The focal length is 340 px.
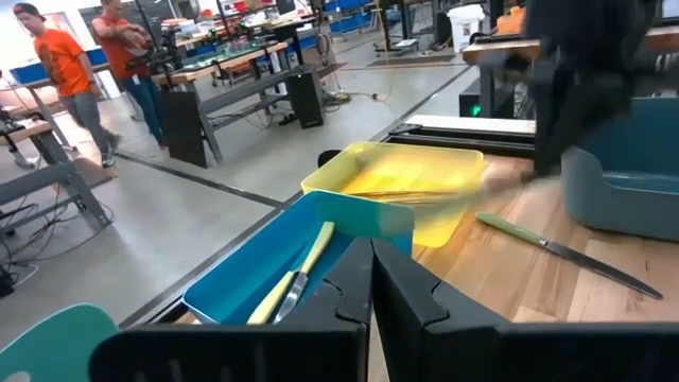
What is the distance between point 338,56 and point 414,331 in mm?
6547

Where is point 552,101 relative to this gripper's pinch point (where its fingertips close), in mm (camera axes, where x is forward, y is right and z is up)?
(178, 168, 97)

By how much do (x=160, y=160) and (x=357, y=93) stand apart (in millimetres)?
2573

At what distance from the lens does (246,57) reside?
3.541 m

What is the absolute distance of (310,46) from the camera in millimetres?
5430

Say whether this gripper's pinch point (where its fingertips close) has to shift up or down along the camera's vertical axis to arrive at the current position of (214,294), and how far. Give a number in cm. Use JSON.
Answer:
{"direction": "down", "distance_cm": 10.7}

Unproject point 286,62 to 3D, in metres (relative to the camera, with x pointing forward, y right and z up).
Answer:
(4.240, -0.678, 1.630)

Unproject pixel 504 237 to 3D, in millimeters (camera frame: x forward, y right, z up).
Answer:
(476, 226, -60)

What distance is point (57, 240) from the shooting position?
2.670m

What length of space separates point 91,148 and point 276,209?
11.799 feet

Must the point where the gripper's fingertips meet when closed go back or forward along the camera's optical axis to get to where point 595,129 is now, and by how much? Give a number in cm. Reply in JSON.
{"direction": "forward", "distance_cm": 17.5}

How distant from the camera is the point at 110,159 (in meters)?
4.117

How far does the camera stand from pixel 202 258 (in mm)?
2092

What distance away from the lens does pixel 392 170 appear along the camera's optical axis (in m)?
0.693

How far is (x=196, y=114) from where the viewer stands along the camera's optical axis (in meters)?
3.275

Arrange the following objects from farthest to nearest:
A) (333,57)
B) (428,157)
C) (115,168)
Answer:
1. (333,57)
2. (115,168)
3. (428,157)

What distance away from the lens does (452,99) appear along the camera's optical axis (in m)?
3.643

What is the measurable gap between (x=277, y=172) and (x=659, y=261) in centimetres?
275.1

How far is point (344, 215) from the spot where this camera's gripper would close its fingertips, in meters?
0.429

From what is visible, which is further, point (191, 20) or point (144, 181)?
point (191, 20)

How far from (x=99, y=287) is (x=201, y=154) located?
66.73 inches

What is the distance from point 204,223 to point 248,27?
273.3 cm

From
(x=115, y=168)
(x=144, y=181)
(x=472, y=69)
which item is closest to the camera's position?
(x=144, y=181)

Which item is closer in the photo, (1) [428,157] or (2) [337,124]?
(1) [428,157]

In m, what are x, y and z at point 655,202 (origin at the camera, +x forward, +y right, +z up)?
(0.384, 0.354, -0.009)

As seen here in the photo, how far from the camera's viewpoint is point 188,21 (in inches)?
156.01

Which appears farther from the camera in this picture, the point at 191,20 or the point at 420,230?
the point at 191,20
